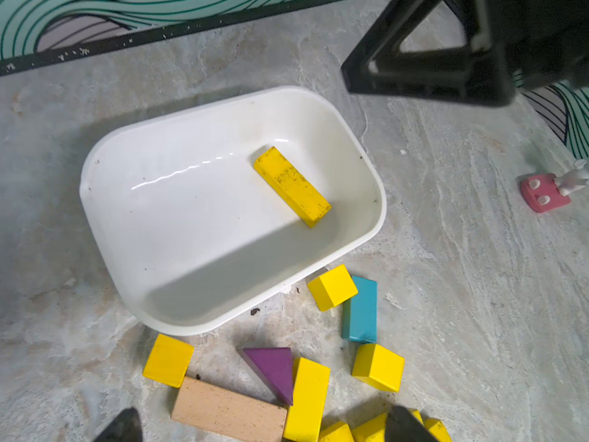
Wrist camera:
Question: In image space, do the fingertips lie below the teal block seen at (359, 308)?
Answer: Yes.

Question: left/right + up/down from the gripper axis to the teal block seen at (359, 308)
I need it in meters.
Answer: 0.093 meters right, 0.101 meters down.

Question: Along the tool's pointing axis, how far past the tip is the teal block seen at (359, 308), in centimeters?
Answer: 17.8 centimeters.

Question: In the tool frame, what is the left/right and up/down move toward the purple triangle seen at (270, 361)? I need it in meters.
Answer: 0.006 meters right, 0.105 meters down.

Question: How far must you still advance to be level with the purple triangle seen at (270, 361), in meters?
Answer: 0.119 meters.

